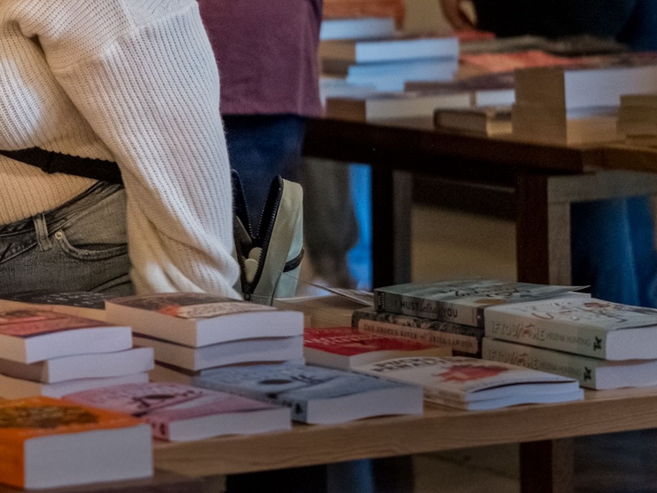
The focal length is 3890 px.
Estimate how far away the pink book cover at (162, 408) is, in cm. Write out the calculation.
Opposite edges: (60, 398), (290, 412)
True span ≈ 23.3 cm
Apparent span = √((290 − 60)² + (412 − 398)²) = 230 px
Depth = focal length × true span / apparent span = 3890 × 23.3 / 230 = 394.1 cm
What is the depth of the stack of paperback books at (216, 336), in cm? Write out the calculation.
Opposite edges: (105, 318), (303, 318)
True span ≈ 21.7 cm
Apparent span = 303 − 105 = 198 px
Depth = focal length × true span / apparent span = 3890 × 21.7 / 198 = 426.3 cm
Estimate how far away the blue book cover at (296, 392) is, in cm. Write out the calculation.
Opposite edges: (192, 377), (420, 413)
True span ≈ 24.1 cm
Apparent span = √((420 − 192)² + (413 − 377)²) = 231 px
Depth = focal length × true span / apparent span = 3890 × 24.1 / 231 = 405.8 cm
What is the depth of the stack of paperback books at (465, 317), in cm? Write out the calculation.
Opposite edges: (373, 294), (588, 293)
True span ≈ 26.5 cm
Apparent span = √((588 − 373)² + (294 − 293)²) = 215 px
Depth = focal length × true span / apparent span = 3890 × 26.5 / 215 = 479.5 cm
